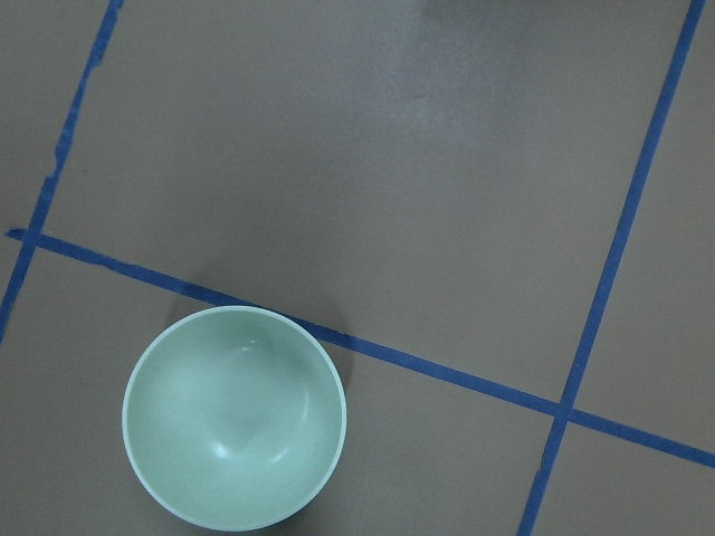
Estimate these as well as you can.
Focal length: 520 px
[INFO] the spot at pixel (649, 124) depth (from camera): 14.9 in
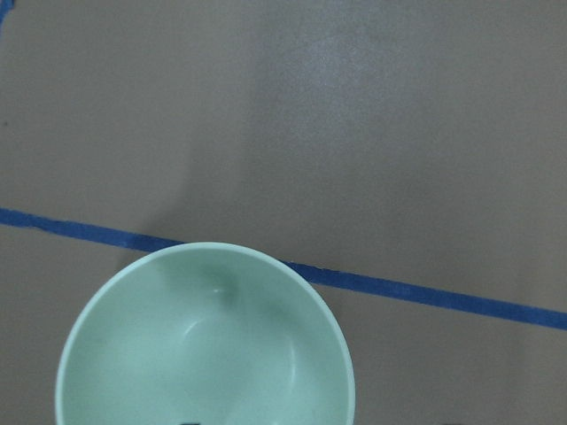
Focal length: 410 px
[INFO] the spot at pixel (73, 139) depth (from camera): 10.0 in
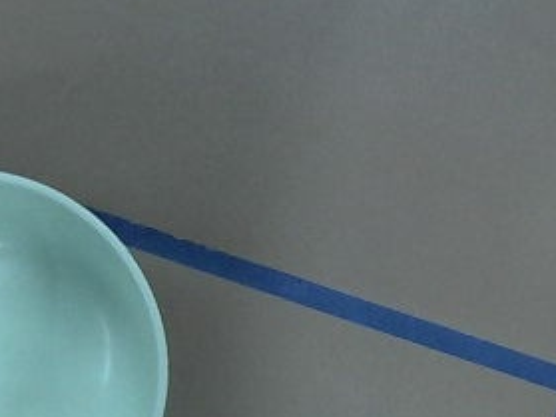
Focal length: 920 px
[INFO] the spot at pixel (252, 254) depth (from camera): 14.4 in
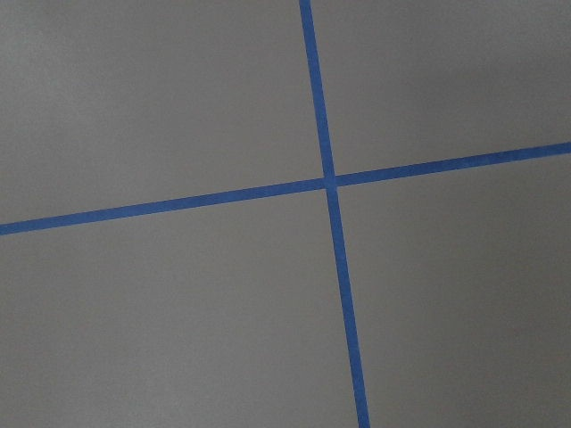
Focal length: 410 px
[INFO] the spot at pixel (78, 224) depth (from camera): 15.1 in
